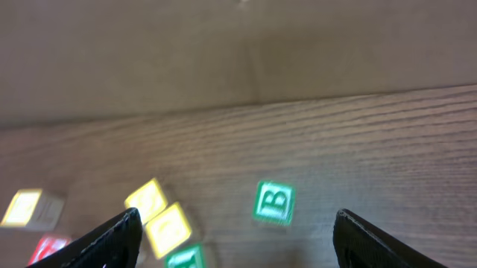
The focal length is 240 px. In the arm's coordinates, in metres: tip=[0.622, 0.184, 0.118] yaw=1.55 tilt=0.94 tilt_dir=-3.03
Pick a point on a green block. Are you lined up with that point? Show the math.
Green block: pixel (276, 193)
Going straight down, the gripper lands at: (262, 243)
Error right in the picture ≈ 0.014 m
Error up in the picture ≈ 0.033 m
Picture right, in the arm's axes = (cos(yaw), sin(yaw)) = (cos(1.55), sin(1.55)) = (0.021, 1.000)
Picture up, in the arm's axes = (-sin(yaw), cos(yaw)) = (-1.000, 0.021)
Move = error right × picture right + error up × picture up = 0.014 × (0.021, 1.000) + 0.033 × (-1.000, 0.021) = (-0.033, 0.015) m
Target = tip + move = (0.622, 0.184) + (-0.033, 0.015) = (0.589, 0.199) m
Distance to move = √((-0.033)² + 0.015²) = 0.036 m
Lined up (within 0.02 m)? 0.036 ≥ 0.02, so no
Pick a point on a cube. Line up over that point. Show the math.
Cube: pixel (35, 208)
Going straight down, the gripper lands at: (262, 243)
Error right in the picture ≈ -0.210 m
Error up in the picture ≈ 0.030 m
Picture right, in the arm's axes = (cos(yaw), sin(yaw)) = (cos(1.55), sin(1.55)) = (0.021, 1.000)
Picture up, in the arm's axes = (-sin(yaw), cos(yaw)) = (-1.000, 0.021)
Move = error right × picture right + error up × picture up = -0.210 × (0.021, 1.000) + 0.030 × (-1.000, 0.021) = (-0.034, -0.209) m
Target = tip + move = (0.622, 0.184) + (-0.034, -0.209) = (0.588, -0.025) m
Distance to move = √((-0.034)² + (-0.209)²) = 0.212 m
Lined up already (within 0.02 m)? 0.212 ≥ 0.02, so no
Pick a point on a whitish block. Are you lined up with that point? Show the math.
Whitish block: pixel (147, 199)
Going straight down, the gripper lands at: (262, 243)
Error right in the picture ≈ -0.094 m
Error up in the picture ≈ 0.033 m
Picture right, in the arm's axes = (cos(yaw), sin(yaw)) = (cos(1.55), sin(1.55)) = (0.021, 1.000)
Picture up, in the arm's axes = (-sin(yaw), cos(yaw)) = (-1.000, 0.021)
Move = error right × picture right + error up × picture up = -0.094 × (0.021, 1.000) + 0.033 × (-1.000, 0.021) = (-0.035, -0.093) m
Target = tip + move = (0.622, 0.184) + (-0.035, -0.093) = (0.587, 0.091) m
Distance to move = √((-0.035)² + (-0.093)²) = 0.099 m
Lined up (within 0.02 m)? 0.099 ≥ 0.02, so no
